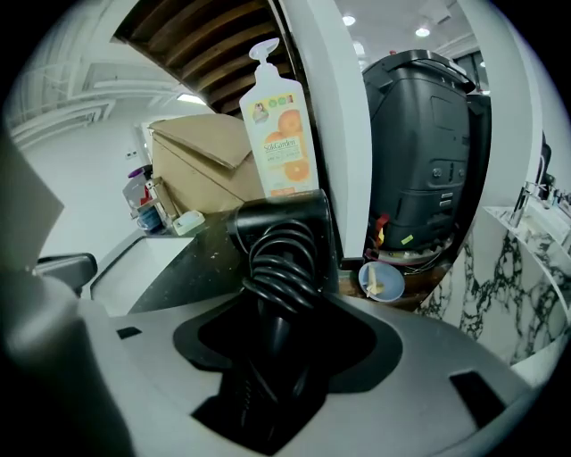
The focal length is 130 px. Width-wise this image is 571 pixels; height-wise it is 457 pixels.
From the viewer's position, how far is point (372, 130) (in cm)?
50.3

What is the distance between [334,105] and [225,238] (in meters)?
0.608

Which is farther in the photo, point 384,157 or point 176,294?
point 384,157

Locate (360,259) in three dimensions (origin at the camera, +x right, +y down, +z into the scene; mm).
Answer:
(413, 177, 670)

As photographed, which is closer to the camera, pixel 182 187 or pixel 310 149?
pixel 310 149

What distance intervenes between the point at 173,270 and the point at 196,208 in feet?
0.875

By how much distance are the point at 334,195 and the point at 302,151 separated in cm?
84.6

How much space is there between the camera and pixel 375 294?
1.735 ft

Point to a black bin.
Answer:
(428, 153)

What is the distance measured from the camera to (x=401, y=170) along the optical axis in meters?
0.447

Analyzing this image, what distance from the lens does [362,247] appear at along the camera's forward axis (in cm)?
63.7

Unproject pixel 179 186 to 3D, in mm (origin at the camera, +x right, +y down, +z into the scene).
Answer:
(-323, -126, 343)

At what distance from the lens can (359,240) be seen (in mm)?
616

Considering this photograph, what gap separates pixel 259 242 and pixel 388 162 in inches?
26.87

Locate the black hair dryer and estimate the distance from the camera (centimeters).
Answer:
(276,232), 12.2 centimeters

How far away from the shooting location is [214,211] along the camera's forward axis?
39.2cm

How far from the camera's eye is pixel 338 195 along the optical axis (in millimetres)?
733

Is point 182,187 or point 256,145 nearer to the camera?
point 256,145

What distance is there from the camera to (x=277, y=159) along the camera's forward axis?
192 mm
